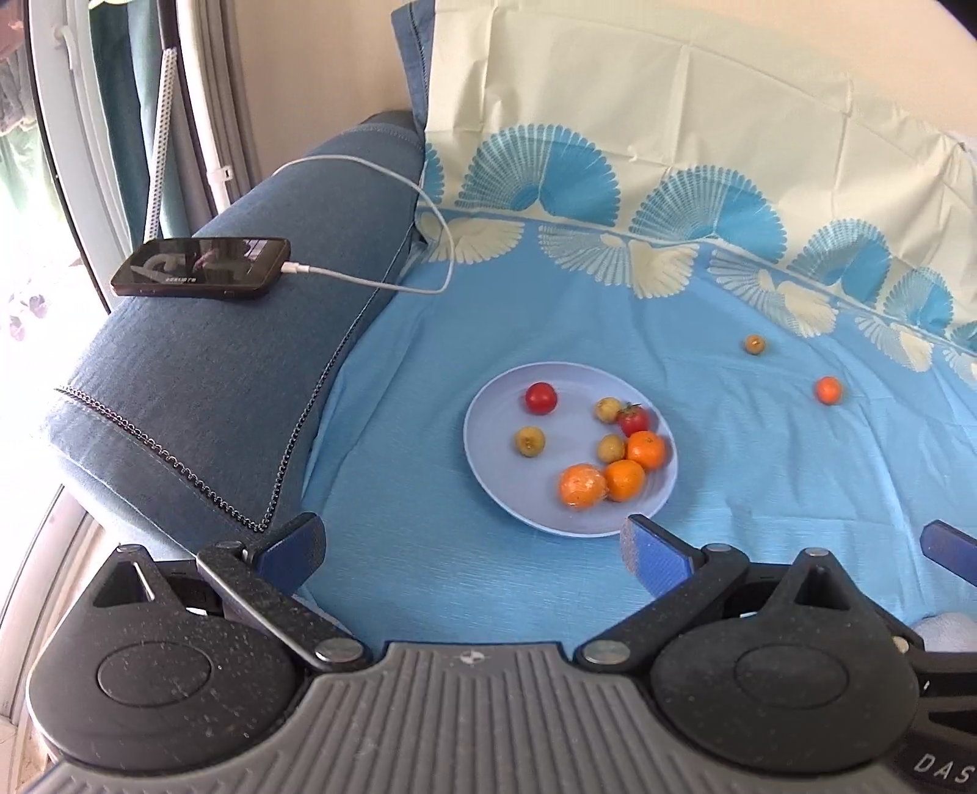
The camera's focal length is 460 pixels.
Moving the phone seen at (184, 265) only sideways to close the gap with the tangerine seen at (626, 478), does it go left or right?
[1] right
[2] left
Answer: 1
If the two vertical halves of the frame changed places, would the phone be found to the right of the centre line?
[1] yes
[2] no
Answer: 1
Scanning the photo from top to bottom, do you reach the phone before the tangerine seen at (626, 478)?
[1] yes
[2] no
Answer: 1
Which of the pale blue plate seen at (520, 484) or the tangerine seen at (626, 478) would a compact lightbox less easily hold for photographing?
[1] the pale blue plate
[2] the tangerine
Answer: 1
When grasped by the same hand, would the pale blue plate seen at (520, 484) stick out less far from the fingers than the tangerine seen at (626, 478)?
[1] yes
[2] no
Answer: 2
Which of the phone or the tangerine seen at (626, 478) sits with a smaller gap to the image's upper border?
[1] the phone
[2] the tangerine
Answer: 1
